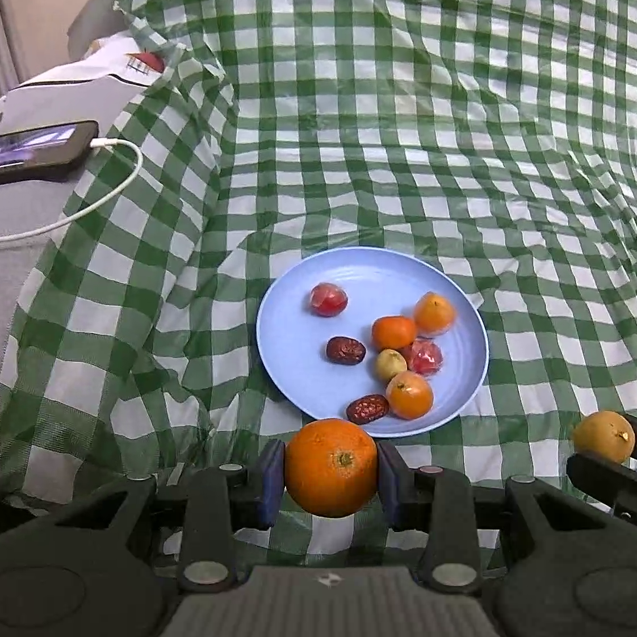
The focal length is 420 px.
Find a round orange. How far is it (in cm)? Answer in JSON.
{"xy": [331, 466], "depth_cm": 12.5}
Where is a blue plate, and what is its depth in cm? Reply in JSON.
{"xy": [289, 309], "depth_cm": 37.7}
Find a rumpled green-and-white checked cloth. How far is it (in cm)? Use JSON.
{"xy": [516, 167], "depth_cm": 57.1}
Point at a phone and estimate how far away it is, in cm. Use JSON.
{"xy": [13, 156], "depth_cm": 24.9}
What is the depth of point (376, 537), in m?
0.277
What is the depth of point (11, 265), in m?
0.212
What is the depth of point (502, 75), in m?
0.571
